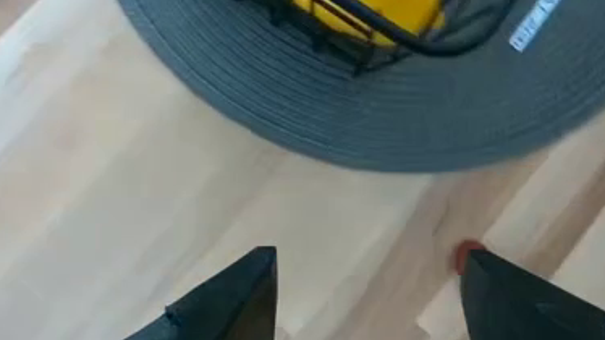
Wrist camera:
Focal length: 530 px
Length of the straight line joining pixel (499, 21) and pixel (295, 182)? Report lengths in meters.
0.142
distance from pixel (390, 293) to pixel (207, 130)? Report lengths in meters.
0.131
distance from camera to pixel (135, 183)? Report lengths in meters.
0.280
